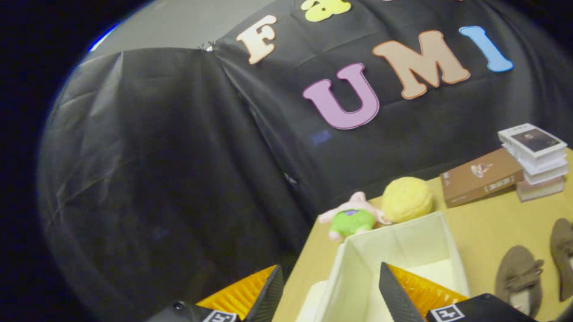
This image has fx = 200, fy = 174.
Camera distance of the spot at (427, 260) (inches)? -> Somewhere near 10.4 inches.
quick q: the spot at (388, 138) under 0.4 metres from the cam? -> no
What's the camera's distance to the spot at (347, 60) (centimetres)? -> Depth: 77.9 centimetres.
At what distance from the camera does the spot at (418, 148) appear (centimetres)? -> About 75.1 centimetres.
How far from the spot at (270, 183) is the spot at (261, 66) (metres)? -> They're about 0.751 metres apart.
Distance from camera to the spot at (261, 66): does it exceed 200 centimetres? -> no
